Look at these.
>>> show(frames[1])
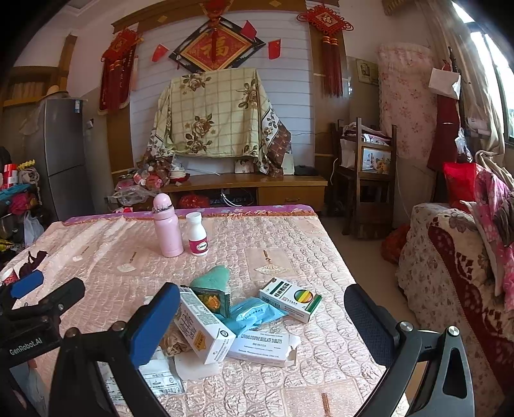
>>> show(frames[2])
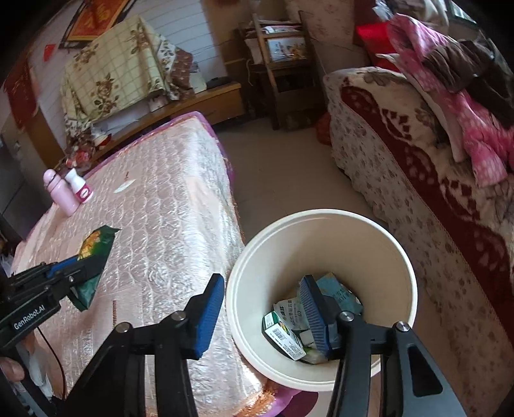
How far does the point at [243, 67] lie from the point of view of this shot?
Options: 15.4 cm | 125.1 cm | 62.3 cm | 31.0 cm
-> 125.1 cm
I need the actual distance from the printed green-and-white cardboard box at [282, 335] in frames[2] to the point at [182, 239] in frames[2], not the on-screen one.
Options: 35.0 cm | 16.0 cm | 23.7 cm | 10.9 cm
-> 23.7 cm
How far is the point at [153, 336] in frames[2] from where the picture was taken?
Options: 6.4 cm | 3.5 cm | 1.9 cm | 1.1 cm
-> 6.4 cm
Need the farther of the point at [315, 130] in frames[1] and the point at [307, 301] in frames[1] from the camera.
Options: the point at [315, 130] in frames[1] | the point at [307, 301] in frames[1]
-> the point at [315, 130] in frames[1]
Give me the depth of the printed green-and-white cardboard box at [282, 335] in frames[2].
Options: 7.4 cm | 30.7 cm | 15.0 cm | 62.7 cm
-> 30.7 cm
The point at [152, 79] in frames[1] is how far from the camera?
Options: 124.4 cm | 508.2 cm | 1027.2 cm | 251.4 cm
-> 124.4 cm
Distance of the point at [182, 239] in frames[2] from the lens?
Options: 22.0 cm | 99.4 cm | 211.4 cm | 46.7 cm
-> 22.0 cm
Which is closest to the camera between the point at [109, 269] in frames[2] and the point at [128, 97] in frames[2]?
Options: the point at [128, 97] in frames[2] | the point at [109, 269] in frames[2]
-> the point at [109, 269] in frames[2]
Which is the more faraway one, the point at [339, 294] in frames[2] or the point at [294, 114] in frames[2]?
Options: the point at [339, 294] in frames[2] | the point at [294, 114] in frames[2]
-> the point at [294, 114] in frames[2]
